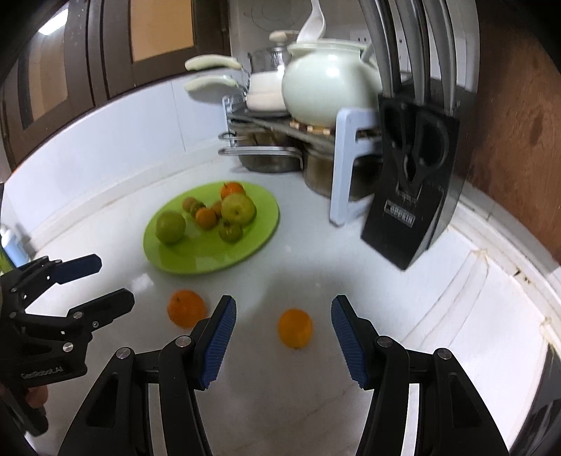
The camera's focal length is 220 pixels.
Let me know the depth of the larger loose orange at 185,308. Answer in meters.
0.190

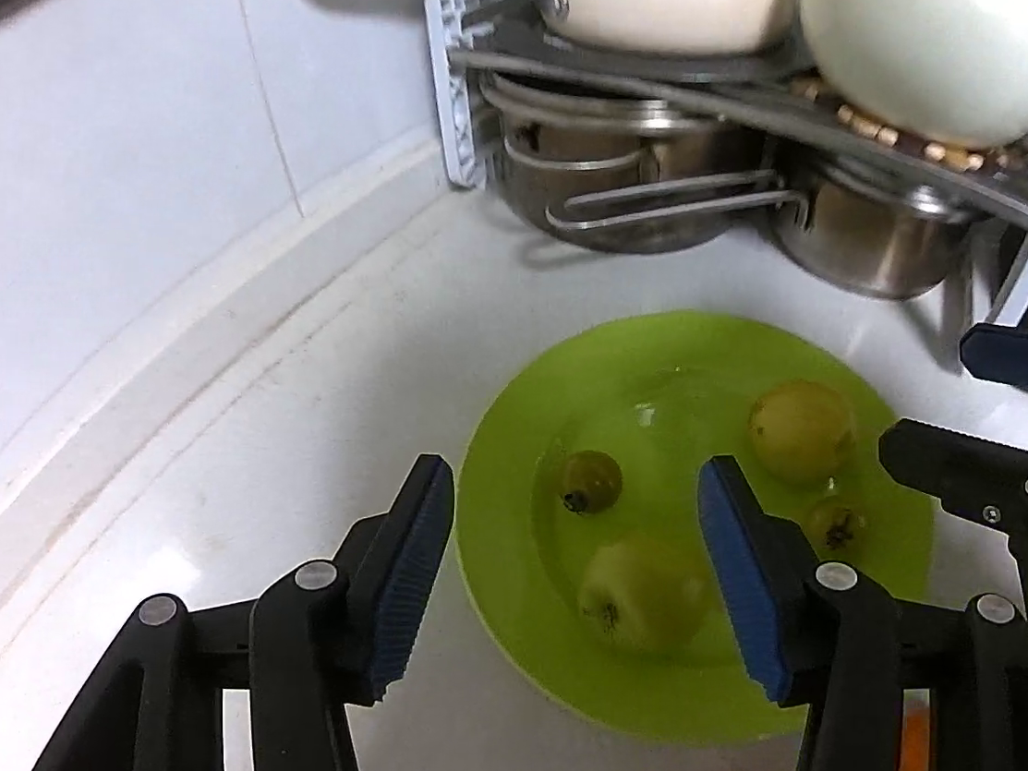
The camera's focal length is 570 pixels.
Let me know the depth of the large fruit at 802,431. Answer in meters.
0.228

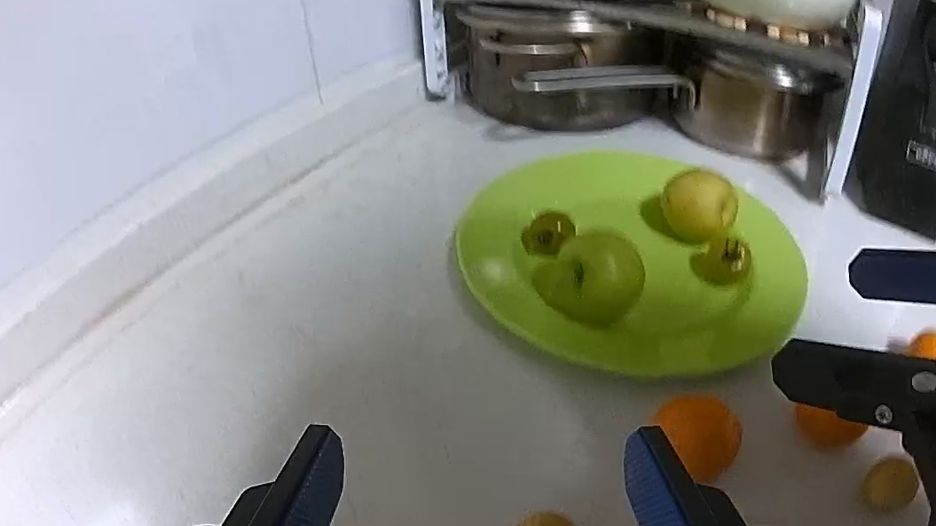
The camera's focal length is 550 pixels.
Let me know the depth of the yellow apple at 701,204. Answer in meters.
0.317

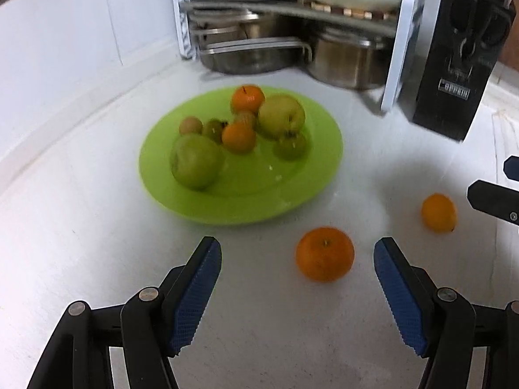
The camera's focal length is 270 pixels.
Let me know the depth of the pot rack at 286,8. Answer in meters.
0.310

